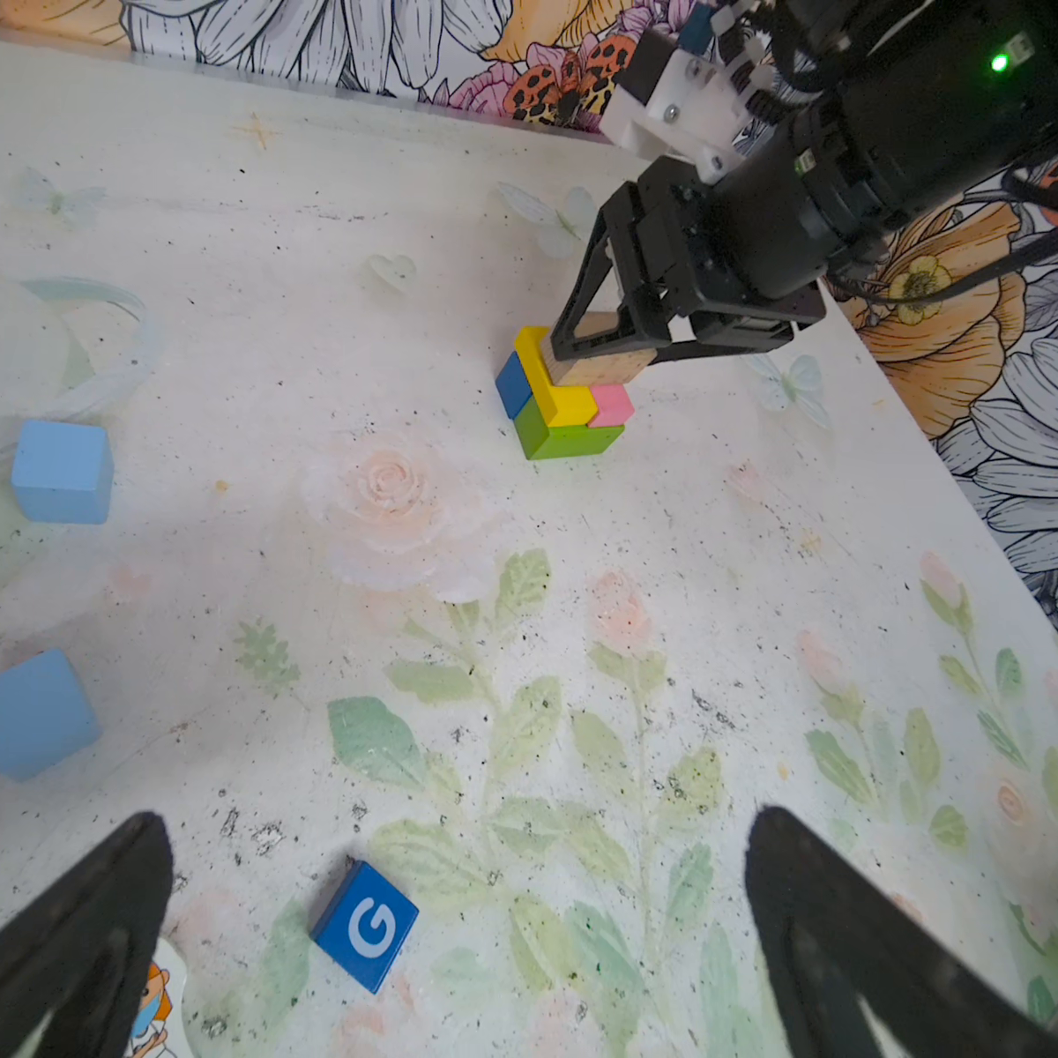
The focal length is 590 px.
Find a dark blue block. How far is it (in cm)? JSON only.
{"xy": [369, 916], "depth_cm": 22.7}
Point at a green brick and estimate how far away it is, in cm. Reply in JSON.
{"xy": [563, 443], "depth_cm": 37.1}
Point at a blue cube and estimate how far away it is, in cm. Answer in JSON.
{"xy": [34, 718], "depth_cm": 20.3}
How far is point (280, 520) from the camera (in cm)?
29.9
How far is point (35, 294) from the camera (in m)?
0.30
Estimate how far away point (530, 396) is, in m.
0.37
